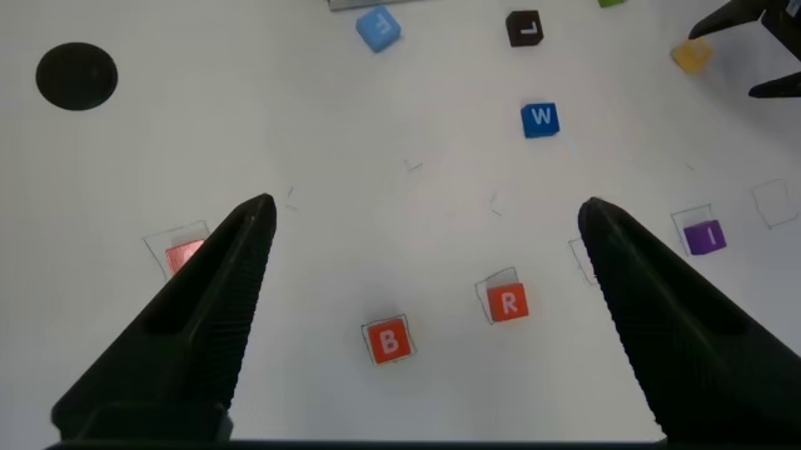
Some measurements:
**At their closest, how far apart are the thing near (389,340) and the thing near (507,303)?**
3 inches

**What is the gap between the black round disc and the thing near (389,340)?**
11 inches

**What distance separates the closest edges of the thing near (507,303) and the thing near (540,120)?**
5 inches

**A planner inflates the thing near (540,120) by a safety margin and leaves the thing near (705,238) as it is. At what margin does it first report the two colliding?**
7 inches

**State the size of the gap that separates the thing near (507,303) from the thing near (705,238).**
8 inches

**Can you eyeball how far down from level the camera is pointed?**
76°

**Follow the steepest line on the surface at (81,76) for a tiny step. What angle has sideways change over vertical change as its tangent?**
89°

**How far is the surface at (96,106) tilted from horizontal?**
0°

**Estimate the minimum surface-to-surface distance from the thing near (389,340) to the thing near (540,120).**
8 inches

